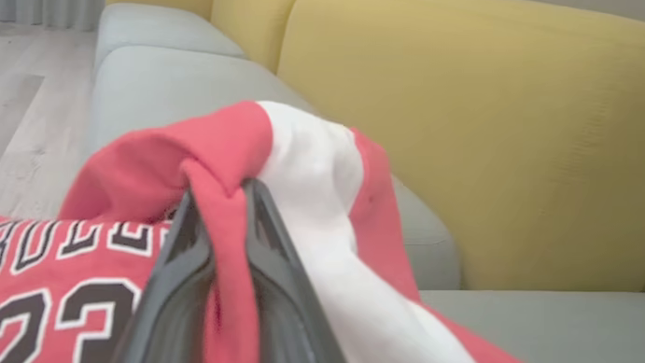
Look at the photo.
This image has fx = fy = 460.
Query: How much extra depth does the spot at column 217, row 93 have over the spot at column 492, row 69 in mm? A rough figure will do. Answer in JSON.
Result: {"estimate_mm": 232}
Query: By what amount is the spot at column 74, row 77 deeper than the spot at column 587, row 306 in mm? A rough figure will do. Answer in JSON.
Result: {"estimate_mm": 1454}
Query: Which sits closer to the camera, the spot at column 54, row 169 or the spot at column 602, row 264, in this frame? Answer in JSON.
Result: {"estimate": "spot at column 602, row 264"}
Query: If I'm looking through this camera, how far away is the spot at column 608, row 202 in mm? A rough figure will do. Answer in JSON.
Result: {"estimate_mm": 706}
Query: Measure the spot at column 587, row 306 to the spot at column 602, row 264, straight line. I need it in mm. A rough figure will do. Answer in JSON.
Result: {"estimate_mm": 217}
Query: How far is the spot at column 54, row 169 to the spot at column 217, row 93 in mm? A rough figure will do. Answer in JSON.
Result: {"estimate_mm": 624}
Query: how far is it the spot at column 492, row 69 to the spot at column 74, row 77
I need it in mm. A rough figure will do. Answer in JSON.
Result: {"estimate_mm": 1976}
